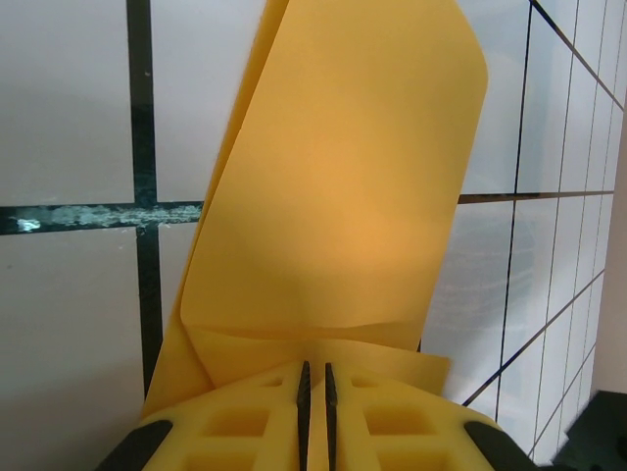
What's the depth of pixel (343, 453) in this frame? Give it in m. 0.057 m
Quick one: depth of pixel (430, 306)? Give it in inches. 5.9 in
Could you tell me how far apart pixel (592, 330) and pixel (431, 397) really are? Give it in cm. 52.8 cm
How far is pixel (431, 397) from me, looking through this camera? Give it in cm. 7.1 cm
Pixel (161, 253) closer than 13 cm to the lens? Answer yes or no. yes
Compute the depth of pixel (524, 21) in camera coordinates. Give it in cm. 19.2 cm
